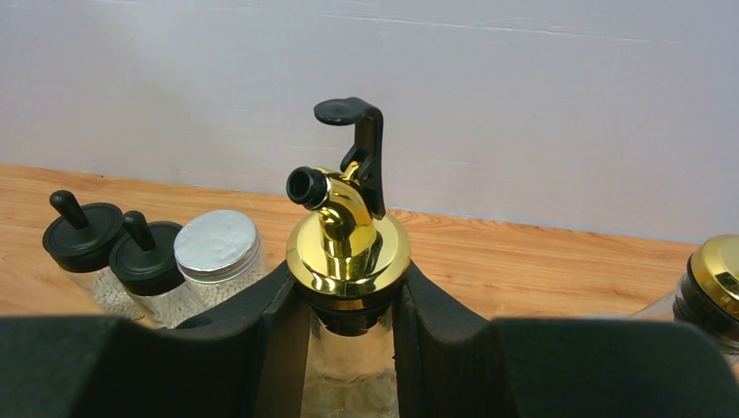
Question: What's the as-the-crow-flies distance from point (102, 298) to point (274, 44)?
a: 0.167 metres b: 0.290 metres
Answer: b

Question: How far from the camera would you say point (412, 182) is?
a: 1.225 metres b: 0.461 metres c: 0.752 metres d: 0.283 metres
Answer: b

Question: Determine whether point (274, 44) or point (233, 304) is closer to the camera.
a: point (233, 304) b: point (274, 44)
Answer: a

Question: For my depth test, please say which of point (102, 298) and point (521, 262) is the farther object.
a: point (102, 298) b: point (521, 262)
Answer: b

